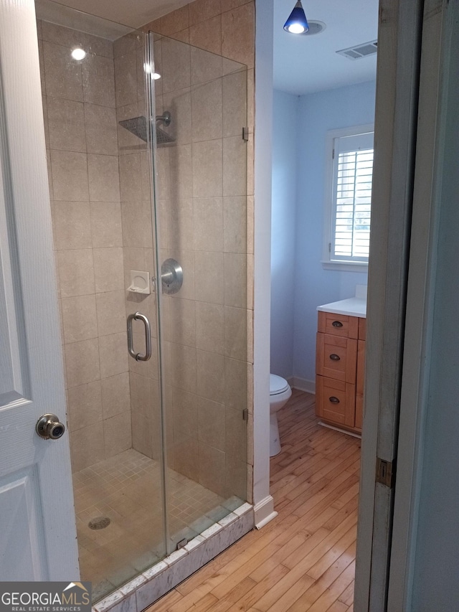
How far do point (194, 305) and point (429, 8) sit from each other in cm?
162

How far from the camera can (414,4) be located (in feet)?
2.67

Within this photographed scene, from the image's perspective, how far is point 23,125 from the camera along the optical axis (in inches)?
47.8

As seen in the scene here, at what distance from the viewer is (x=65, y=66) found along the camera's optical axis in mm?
2139

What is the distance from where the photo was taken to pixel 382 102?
34.4 inches

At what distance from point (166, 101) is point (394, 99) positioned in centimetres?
141

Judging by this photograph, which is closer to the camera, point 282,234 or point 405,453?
point 405,453

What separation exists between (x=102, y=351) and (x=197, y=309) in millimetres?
669

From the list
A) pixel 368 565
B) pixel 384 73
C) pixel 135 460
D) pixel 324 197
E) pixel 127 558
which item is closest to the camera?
pixel 384 73

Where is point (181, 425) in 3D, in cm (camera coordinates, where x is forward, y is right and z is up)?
(227, -24, -58)

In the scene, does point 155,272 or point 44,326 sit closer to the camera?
point 44,326

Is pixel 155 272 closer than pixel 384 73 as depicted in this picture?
No

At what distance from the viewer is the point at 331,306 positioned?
3.38m

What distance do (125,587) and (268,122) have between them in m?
2.06

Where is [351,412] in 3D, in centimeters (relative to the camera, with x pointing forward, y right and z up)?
(329, 87, -76)

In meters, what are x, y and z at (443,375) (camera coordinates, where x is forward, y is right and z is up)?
(0.88, 0.41, -0.13)

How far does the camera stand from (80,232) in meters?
2.45

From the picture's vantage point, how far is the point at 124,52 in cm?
211

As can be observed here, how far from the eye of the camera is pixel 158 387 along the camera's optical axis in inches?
86.5

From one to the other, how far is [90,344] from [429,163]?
2.12 m

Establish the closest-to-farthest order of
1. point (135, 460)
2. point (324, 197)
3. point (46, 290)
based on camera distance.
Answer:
point (46, 290)
point (135, 460)
point (324, 197)

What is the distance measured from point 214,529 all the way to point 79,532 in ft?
1.97

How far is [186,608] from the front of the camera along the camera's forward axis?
1.85 meters
